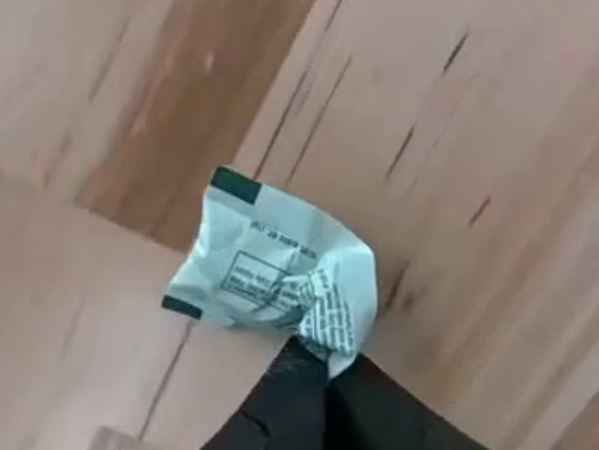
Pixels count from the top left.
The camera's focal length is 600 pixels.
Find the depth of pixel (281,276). It's about 10 centimeters away.
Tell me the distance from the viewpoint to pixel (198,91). The camera is 10 centimeters from pixel (198,91).
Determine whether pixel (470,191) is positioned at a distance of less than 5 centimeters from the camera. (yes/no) No.
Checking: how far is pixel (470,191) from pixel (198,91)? Roughly 5 centimeters.
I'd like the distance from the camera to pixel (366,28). Depth: 10 centimeters.
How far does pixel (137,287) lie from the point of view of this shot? Maybe 11 centimeters.
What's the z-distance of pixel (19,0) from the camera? Estimated at 9 centimeters.
